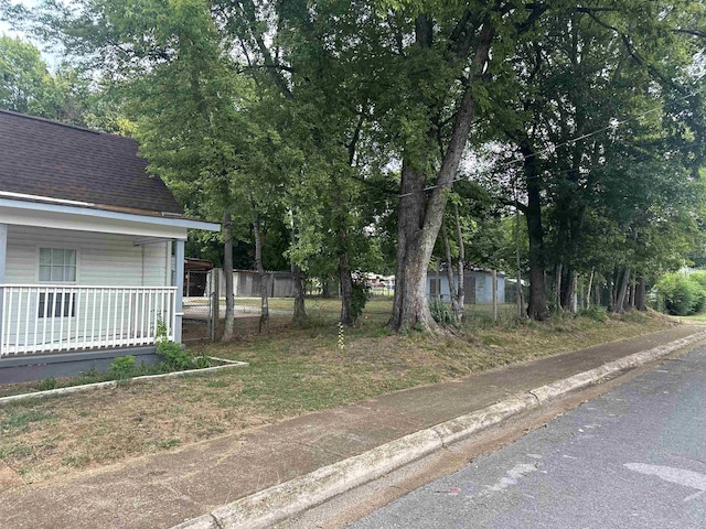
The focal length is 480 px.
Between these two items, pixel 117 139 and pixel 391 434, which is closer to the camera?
pixel 391 434

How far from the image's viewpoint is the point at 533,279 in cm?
1734

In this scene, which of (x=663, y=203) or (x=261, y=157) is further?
(x=663, y=203)

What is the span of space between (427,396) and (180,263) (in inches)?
215

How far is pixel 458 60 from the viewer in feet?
35.7

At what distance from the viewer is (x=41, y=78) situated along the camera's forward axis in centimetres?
2816

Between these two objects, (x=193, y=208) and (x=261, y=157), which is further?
(x=193, y=208)

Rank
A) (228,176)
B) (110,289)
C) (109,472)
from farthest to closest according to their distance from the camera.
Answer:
(228,176) > (110,289) > (109,472)

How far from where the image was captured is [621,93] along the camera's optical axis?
13.9m

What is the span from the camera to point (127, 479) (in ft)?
12.5

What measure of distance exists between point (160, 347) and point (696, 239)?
24.4 m

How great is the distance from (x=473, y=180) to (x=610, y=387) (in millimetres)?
8906

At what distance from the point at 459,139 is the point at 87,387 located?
9133 mm

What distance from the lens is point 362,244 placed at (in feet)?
46.4

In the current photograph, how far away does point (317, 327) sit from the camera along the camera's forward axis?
14.2 meters

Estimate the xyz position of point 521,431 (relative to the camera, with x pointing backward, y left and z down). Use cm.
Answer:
(-581, -204, 203)

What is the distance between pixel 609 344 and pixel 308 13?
12.2m

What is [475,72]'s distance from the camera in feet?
36.4

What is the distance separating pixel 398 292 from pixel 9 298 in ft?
25.5

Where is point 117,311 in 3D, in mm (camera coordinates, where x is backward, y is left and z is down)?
(-9141, 4499, 896)

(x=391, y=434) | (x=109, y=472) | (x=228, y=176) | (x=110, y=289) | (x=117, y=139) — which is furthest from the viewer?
(x=117, y=139)

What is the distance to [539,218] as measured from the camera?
17141 mm

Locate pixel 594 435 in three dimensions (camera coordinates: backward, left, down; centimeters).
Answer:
(-553, -279, 198)
